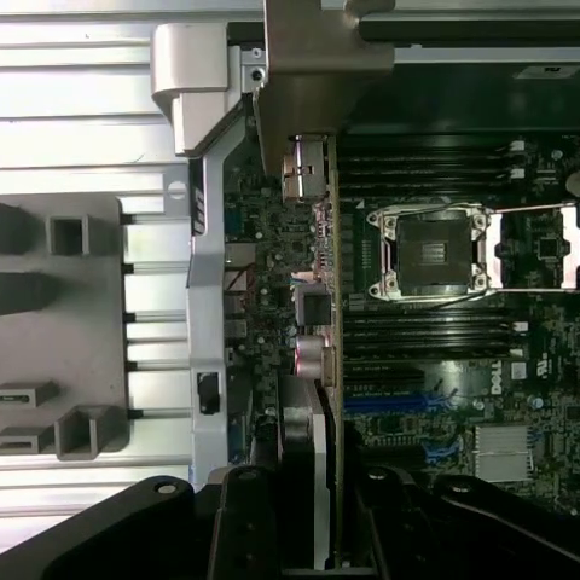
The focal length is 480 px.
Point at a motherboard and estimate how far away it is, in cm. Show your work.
Pixel: (469, 244)
Edges: (417, 140), (417, 471)
Size in the image = 471 - 140 = 331 px
Physical size ≈ 25.7 cm
Depth = focal length * physical size / size in the image = 480 * 25.7 / 331 = 37.3 cm
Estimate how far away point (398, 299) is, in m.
0.367
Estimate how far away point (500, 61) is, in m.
0.217
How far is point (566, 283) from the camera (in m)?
0.325
